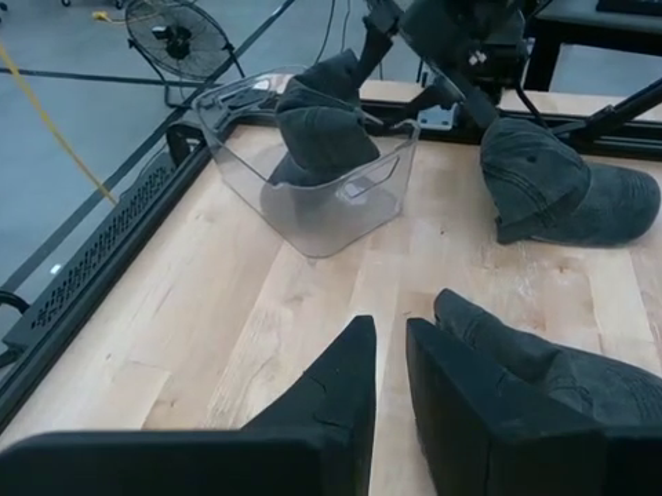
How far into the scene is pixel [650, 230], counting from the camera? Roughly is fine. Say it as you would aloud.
Forty-nine centimetres.
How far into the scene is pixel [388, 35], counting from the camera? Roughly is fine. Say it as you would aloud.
Forty centimetres.
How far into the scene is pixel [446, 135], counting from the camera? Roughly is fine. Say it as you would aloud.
Sixty-four centimetres.
